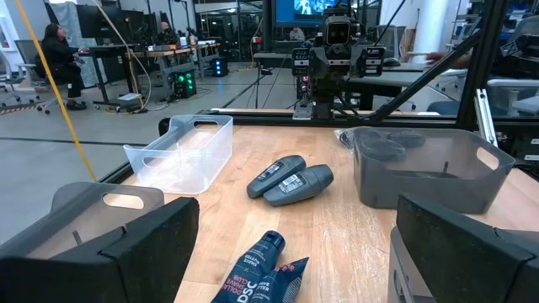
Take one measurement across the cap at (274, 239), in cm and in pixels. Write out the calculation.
True span ≈ 2.6 cm
Edges: (265, 233), (284, 246)
Apparent span = √((284 − 265)² + (246 − 233)²) = 23 px
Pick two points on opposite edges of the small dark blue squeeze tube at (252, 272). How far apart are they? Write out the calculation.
True span ≈ 3.2 cm
Edges: (237, 261), (261, 279)
Apparent span = √((261 − 237)² + (279 − 261)²) = 30 px
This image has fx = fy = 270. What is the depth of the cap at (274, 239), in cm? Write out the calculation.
Depth = focal length × true span / apparent span = 270 × 2.6 / 23 = 30.5 cm
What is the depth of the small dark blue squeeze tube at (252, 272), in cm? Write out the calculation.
Depth = focal length × true span / apparent span = 270 × 3.2 / 30 = 28.8 cm
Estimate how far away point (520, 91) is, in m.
1.410
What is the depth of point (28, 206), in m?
1.829
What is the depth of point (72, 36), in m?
3.724
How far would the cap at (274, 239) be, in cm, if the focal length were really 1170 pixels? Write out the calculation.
Depth = focal length × true span / apparent span = 1170 × 2.6 / 23 = 132.3 cm
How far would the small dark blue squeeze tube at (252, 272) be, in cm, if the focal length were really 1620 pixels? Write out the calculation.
Depth = focal length × true span / apparent span = 1620 × 3.2 / 30 = 172.8 cm
